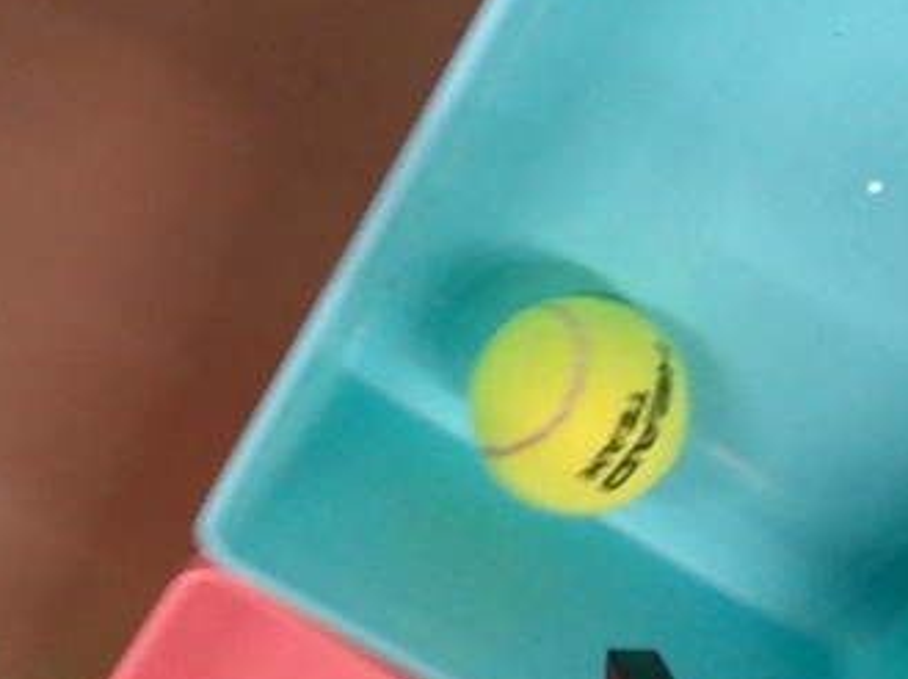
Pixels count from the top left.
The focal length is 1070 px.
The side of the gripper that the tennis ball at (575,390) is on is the right.
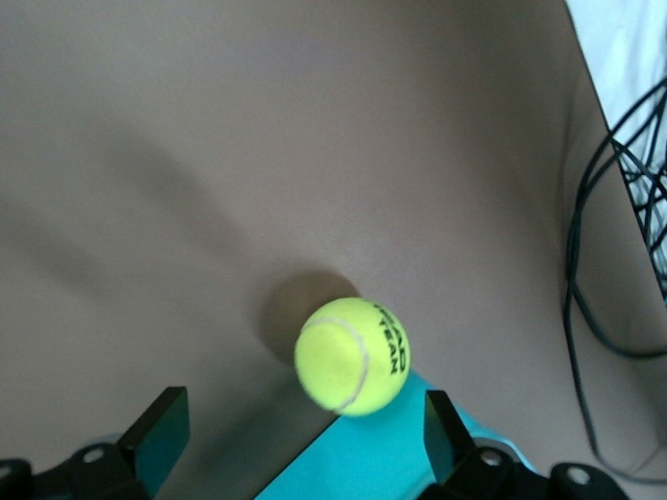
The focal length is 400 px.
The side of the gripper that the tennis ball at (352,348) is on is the right.
